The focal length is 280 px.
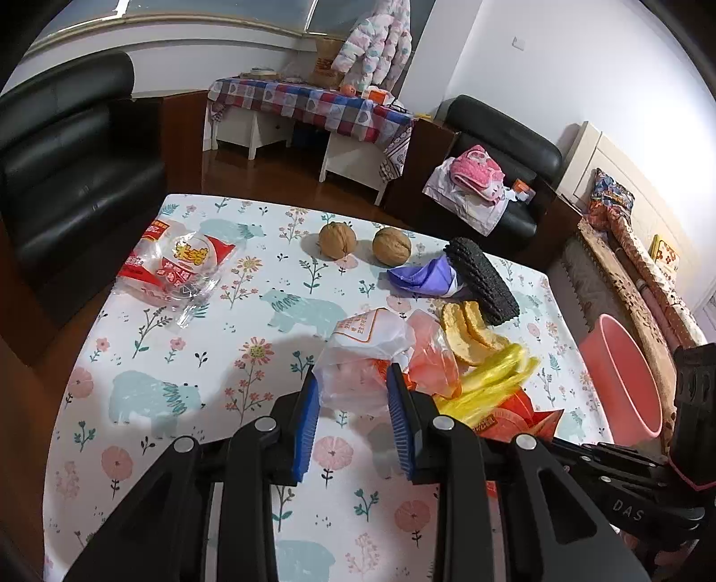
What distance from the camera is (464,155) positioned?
1229mm

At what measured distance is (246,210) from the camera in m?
0.25

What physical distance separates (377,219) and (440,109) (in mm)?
962

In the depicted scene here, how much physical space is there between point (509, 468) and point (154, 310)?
221 mm

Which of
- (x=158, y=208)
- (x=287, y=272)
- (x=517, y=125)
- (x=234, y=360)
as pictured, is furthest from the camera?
(x=517, y=125)

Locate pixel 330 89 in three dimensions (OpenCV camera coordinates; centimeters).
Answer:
(-13.6, -118.5, 118.6)

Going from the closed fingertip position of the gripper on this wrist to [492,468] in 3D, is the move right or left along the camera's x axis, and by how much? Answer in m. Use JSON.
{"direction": "right", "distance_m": 0.041}

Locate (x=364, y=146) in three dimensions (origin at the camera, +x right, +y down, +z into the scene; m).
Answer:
(0.048, -0.802, 1.246)

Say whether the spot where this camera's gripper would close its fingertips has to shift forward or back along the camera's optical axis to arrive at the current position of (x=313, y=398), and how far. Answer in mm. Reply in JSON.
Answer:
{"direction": "back", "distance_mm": 33}

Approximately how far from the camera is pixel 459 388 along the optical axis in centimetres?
13.6

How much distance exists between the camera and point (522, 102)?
1199mm

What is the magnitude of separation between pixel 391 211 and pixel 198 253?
1.31m

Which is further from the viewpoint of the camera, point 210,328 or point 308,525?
point 210,328

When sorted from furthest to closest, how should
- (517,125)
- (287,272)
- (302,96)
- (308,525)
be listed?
(517,125) → (302,96) → (287,272) → (308,525)

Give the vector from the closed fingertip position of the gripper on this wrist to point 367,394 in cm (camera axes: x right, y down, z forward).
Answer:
(0.5, 0.6, -1.2)

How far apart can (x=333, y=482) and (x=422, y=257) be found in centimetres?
23.9

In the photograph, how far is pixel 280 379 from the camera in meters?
0.16

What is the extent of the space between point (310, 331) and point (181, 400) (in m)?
0.10

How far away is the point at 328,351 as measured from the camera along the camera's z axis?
11.6 cm

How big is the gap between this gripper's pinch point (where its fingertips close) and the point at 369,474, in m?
0.06

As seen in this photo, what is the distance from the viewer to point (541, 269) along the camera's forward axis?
1.17m

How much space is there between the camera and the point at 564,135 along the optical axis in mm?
1196

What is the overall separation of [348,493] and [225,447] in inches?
3.55

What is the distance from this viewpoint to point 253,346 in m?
0.17

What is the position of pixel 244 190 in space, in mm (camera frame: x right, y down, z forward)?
(-572, -587, 1256)

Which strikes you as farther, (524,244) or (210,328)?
(524,244)

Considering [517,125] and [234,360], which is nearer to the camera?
[234,360]
